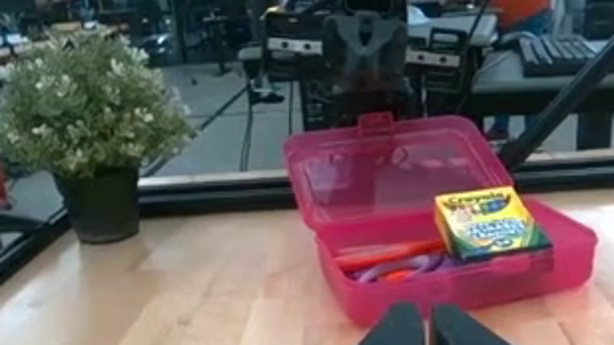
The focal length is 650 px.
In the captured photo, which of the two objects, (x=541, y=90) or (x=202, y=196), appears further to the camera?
(x=541, y=90)

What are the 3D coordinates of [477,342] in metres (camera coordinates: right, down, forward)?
(0.023, 0.023, 0.085)

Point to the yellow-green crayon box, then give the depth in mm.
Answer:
(485,224), 519 mm

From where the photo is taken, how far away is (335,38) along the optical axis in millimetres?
556

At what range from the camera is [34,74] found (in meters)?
0.64

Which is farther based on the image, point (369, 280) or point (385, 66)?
point (385, 66)

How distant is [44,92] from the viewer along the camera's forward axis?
2.035ft

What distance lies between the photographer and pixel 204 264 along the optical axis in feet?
2.06

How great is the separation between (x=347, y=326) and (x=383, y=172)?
0.22 metres

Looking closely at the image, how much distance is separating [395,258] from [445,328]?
0.44 m

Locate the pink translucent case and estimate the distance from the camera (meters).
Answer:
(413, 226), 0.598 meters

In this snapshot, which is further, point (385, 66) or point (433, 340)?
point (385, 66)

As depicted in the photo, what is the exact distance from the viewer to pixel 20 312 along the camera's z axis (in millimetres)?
566

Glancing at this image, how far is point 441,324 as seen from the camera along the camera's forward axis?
0.307 ft

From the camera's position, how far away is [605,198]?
27.21 inches

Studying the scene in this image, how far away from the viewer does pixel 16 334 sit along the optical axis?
52.9 cm

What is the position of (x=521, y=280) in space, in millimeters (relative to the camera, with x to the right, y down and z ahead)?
(166, 83, 482)

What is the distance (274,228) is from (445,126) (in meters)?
0.22

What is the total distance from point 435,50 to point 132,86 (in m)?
0.29
